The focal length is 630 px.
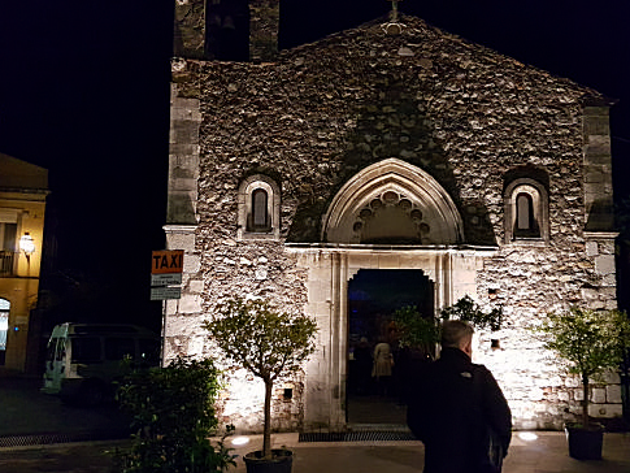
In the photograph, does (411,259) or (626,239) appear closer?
(411,259)

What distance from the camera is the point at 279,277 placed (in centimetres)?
1017

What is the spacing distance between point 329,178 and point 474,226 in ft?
8.32

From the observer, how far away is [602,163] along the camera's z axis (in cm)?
1060

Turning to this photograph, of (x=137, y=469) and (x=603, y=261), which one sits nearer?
(x=137, y=469)

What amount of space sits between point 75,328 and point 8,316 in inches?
349

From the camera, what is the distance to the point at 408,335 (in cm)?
856

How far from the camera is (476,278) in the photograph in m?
10.3

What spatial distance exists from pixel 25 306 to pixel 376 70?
17.1m

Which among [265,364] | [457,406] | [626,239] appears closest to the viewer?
[457,406]

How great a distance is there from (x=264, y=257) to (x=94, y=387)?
700 cm

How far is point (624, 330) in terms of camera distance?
897 cm

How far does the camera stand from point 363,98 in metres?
10.7

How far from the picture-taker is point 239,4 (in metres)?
12.1

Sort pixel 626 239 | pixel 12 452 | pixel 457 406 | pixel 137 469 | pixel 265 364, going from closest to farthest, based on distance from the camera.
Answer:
pixel 457 406
pixel 137 469
pixel 265 364
pixel 12 452
pixel 626 239

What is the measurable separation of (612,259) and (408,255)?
11.1ft

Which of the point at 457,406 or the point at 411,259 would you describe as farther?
the point at 411,259

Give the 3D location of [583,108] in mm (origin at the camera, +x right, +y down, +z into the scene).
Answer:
(4649, -2212, 10771)

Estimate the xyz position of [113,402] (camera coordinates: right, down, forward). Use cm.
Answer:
(-479, 394, 1511)

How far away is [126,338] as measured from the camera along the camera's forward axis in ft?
52.2

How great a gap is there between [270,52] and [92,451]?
22.7 ft

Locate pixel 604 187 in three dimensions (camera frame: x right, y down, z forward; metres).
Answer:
(4.89, -0.82, 10.52)

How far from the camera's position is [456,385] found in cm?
403
